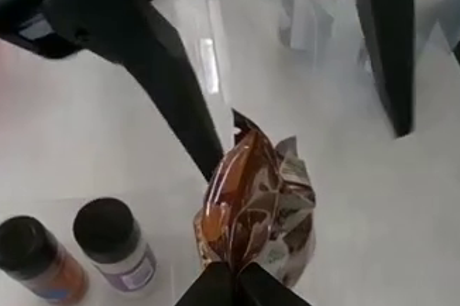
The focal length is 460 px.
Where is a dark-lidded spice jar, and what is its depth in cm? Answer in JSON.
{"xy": [113, 244], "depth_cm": 32.0}
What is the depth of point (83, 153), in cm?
49.7
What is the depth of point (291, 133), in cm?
48.1
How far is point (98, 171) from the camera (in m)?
0.483
